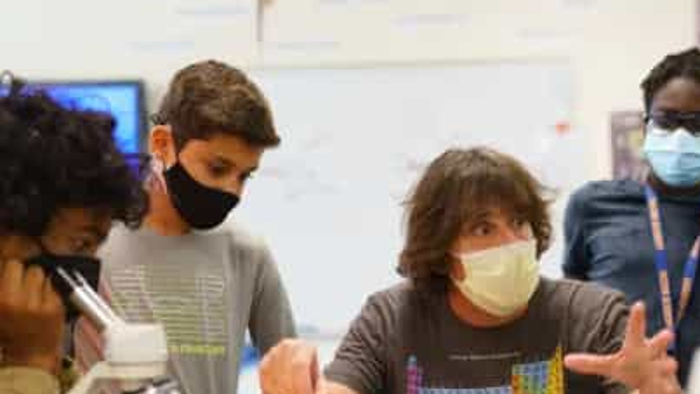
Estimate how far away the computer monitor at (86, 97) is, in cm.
397.7
